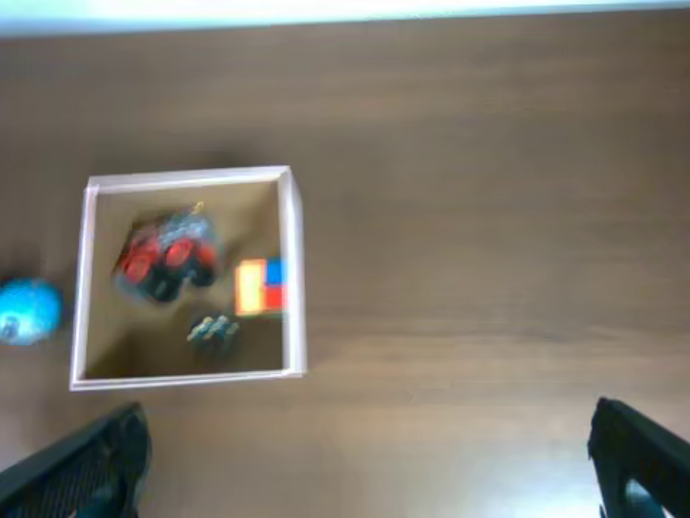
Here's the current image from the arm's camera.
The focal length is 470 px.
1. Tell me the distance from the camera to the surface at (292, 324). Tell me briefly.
About 41.9 cm from the camera.
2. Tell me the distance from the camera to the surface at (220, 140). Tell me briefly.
About 57.5 cm from the camera.
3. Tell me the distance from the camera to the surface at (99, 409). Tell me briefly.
About 49.5 cm from the camera.
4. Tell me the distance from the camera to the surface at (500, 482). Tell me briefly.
About 46.1 cm from the camera.
